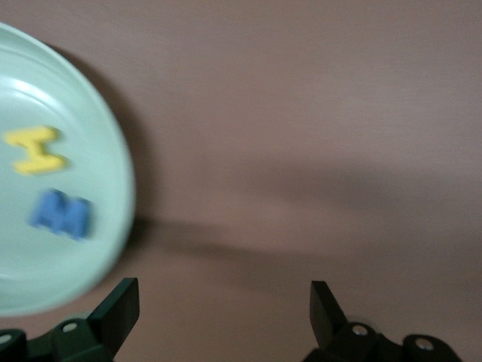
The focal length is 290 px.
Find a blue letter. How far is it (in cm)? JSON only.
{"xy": [61, 215], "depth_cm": 21.2}
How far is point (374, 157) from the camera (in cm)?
22.7
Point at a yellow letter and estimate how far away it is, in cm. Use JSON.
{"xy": [34, 149], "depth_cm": 20.1}
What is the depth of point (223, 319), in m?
0.251
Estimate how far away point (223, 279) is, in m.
0.243
